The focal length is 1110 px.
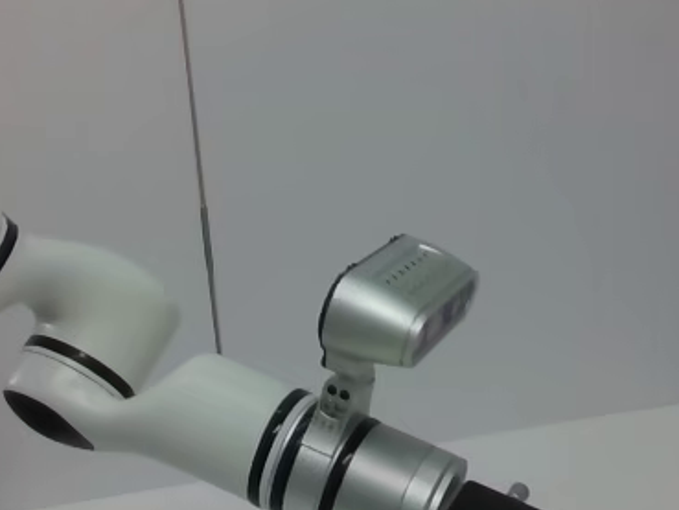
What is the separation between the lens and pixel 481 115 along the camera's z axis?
0.857 meters

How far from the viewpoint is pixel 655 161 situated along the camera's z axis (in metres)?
0.903

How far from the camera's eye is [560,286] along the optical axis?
0.898 m

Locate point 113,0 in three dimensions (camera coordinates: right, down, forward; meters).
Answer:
(-0.154, -0.173, 0.772)

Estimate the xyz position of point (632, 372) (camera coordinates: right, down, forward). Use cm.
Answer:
(24.5, 9.9, 92.8)

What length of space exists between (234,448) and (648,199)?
0.524m

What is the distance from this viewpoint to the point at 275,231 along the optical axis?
0.826 metres

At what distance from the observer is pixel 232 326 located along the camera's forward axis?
83.0 cm

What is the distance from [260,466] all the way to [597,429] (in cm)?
47.3

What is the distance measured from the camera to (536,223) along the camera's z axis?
0.884m

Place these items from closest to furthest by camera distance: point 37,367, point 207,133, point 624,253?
point 37,367
point 207,133
point 624,253

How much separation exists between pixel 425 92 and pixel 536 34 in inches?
3.91

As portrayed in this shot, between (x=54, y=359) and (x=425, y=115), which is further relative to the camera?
(x=425, y=115)

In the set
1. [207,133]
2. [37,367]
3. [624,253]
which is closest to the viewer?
[37,367]

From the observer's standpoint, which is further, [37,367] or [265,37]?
[265,37]

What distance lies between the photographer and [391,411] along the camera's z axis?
34.52 inches

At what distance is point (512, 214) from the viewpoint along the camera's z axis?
877mm

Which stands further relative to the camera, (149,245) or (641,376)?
(641,376)

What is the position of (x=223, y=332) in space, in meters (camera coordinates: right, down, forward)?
(-0.086, 0.058, 0.829)

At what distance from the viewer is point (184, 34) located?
78.8cm

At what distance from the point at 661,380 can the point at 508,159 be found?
238 millimetres

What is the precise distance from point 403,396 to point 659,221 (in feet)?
0.837

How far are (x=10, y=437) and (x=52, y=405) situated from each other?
290 millimetres
